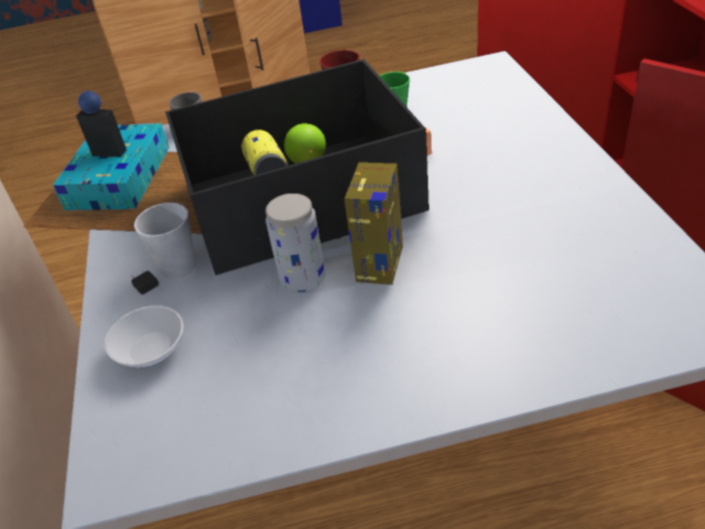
The box seen at (375,223) appears at a camera distance of 1.04 meters.
Out of the point at (221,153) and the plug seen at (144,282), closest to the camera is the plug seen at (144,282).
In this photo, of the point at (292,172) and the ball seen at (89,101), the one closer to the camera is the point at (292,172).
In the depth comparison of the point at (212,174) and the point at (605,245), the closer one is the point at (605,245).
From the lens, the point at (170,197) is about 1.38 meters away.
The point at (404,496) lies at roughly 1.63 meters from the camera.
Between the point at (404,496) and the ball seen at (89,101), the distance is 1.11 meters.
The point at (313,240) appears at a camera distance of 1.08 meters.
